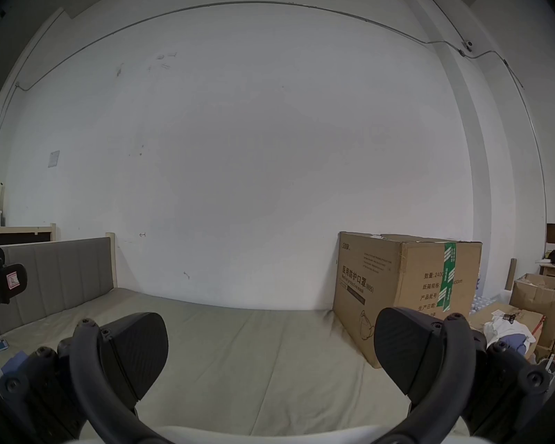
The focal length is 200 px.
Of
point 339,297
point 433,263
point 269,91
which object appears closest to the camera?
point 433,263

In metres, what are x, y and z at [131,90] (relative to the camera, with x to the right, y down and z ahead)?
(-1.211, -1.078, 1.084)

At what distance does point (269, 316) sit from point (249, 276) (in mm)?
266

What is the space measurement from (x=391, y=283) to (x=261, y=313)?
29.73 inches

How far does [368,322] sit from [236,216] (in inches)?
35.00

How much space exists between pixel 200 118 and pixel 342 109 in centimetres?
96.2

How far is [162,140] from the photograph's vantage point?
1111 mm

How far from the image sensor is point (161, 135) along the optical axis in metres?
1.11

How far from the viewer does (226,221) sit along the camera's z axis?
3.741 ft

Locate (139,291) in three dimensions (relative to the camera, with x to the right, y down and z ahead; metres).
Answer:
(-0.949, 0.489, 1.090)

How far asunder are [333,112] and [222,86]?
2.590 ft

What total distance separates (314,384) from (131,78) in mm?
2332

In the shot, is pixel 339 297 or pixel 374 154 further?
pixel 374 154

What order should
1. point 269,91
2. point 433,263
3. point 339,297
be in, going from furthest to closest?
point 269,91 → point 339,297 → point 433,263

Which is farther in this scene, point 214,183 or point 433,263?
point 214,183

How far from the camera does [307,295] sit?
1.17 m

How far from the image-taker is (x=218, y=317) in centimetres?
95.9

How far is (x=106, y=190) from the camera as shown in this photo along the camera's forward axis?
108.5 cm

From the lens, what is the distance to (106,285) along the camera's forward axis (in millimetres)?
950

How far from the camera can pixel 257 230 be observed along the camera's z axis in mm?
1150

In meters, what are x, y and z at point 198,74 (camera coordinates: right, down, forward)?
(-0.585, -1.090, 1.117)

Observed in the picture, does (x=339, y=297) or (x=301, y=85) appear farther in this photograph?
(x=301, y=85)

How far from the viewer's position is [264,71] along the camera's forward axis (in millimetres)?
1141
